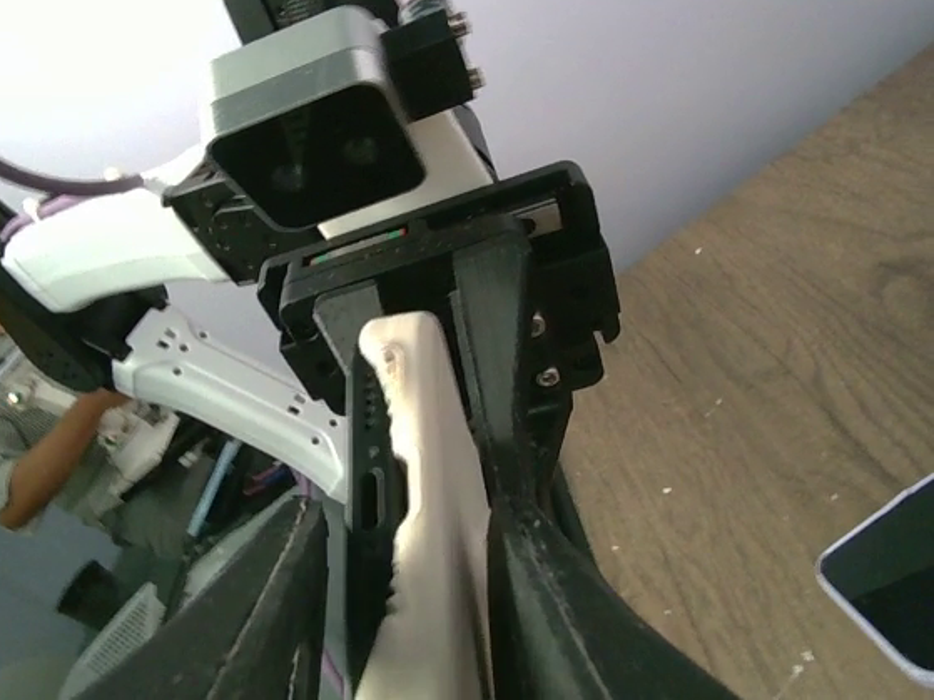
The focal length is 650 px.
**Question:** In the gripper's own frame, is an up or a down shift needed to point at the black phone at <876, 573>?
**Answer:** Down.

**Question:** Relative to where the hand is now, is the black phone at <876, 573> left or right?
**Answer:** Right.

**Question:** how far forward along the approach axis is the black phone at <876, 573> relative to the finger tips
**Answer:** 167 mm.

